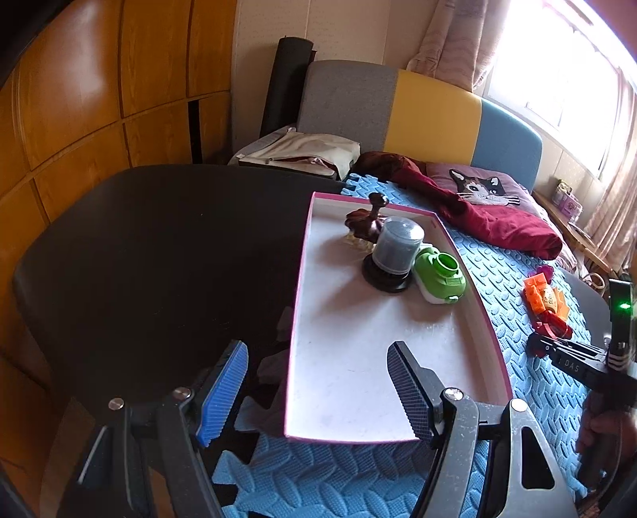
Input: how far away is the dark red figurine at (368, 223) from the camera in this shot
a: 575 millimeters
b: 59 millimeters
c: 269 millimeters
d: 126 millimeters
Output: c
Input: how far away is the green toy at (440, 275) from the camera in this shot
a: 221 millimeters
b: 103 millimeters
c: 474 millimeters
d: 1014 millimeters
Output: a
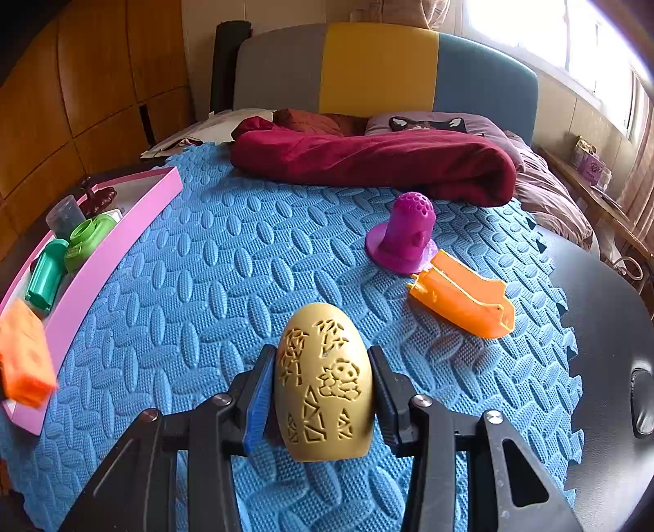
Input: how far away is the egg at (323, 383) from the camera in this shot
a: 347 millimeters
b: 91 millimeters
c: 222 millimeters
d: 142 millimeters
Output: b
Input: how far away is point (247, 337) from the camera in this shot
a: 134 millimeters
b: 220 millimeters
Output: a
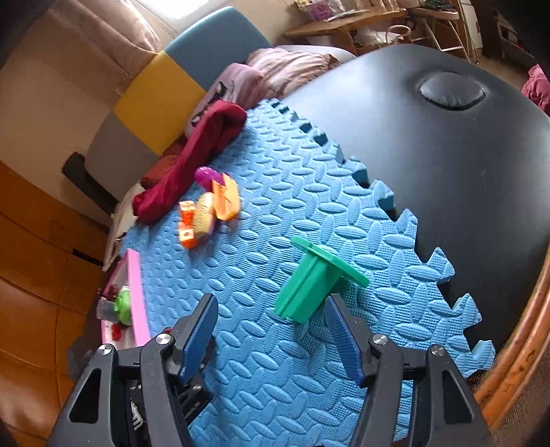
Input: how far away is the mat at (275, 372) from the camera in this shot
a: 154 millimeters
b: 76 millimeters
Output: a
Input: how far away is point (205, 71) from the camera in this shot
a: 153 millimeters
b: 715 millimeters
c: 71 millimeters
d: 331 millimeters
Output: b
